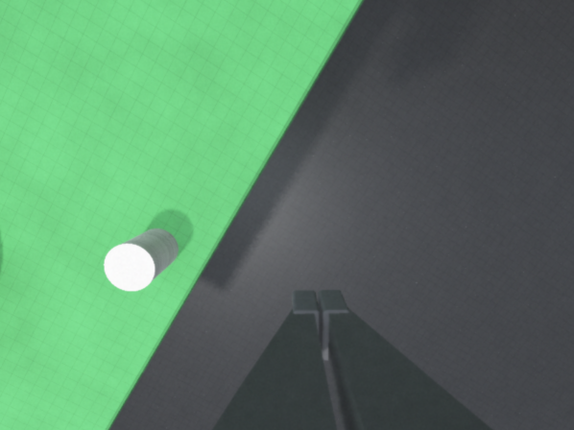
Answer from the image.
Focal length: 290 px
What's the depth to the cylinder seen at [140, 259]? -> 175 mm
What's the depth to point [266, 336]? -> 1015 mm
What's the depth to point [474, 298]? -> 992 mm
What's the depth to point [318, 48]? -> 191 mm
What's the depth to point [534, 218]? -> 942 mm
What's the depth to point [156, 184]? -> 206 mm
